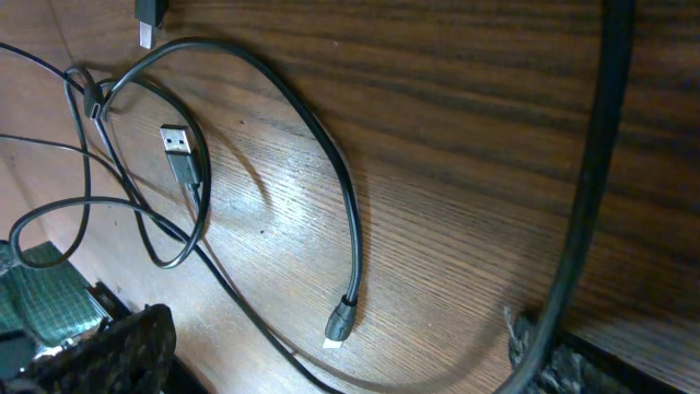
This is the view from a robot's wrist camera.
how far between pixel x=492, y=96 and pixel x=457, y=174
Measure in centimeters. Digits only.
2.1

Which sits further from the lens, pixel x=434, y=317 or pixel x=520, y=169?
pixel x=434, y=317

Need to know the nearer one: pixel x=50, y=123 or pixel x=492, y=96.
pixel x=492, y=96

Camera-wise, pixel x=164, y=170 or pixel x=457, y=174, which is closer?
pixel x=457, y=174

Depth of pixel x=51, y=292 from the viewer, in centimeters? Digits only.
117.7

